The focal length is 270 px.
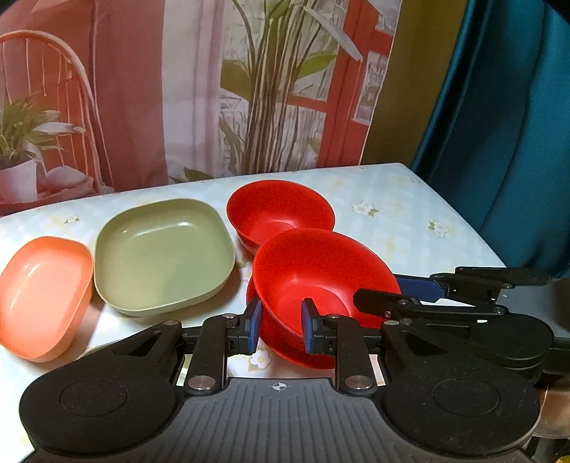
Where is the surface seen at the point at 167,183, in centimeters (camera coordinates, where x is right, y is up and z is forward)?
(-20.9, 10.6, 46.2)

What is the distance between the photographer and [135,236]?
28.5cm

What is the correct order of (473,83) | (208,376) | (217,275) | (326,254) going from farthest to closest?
(473,83) > (217,275) > (326,254) > (208,376)

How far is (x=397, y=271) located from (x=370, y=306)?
15.7 cm

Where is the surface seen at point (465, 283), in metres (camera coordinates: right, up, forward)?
(0.136, -0.031, 0.159)

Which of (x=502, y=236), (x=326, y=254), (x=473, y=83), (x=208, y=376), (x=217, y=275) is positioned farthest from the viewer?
(x=473, y=83)

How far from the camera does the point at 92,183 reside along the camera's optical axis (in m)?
0.399

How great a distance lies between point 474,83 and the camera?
1.247 feet

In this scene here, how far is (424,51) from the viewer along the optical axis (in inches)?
16.25

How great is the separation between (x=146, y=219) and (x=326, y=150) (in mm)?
359

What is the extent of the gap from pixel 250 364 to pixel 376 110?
1.644 ft

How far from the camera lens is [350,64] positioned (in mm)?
385

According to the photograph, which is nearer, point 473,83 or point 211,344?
point 211,344

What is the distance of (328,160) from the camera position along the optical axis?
51.5 cm

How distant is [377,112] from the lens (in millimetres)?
476

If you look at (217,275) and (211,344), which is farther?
(217,275)

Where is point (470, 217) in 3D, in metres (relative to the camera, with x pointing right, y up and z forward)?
(0.384, 0.046, 0.436)

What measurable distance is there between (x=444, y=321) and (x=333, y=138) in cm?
43.6

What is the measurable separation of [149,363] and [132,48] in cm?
41.5

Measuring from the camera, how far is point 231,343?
3.94 inches

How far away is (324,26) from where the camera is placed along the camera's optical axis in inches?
12.62

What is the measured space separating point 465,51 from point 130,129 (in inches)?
29.97

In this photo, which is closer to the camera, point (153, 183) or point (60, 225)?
point (60, 225)
